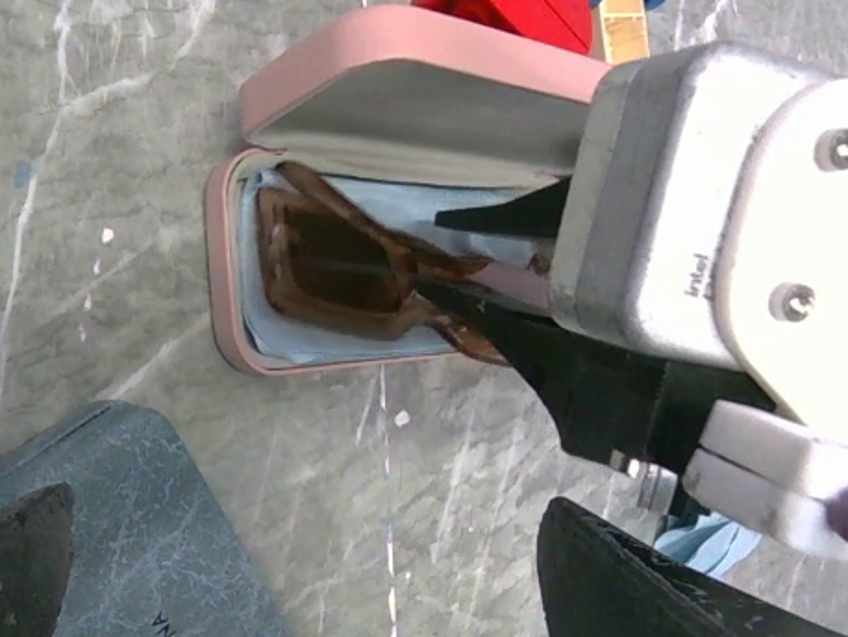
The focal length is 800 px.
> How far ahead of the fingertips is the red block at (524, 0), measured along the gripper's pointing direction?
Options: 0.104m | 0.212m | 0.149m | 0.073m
0.212m
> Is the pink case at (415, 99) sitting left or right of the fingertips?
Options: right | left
right
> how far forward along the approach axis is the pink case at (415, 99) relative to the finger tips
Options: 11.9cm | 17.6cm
11.9cm
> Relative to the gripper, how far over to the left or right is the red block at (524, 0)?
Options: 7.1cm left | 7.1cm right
7.1cm right
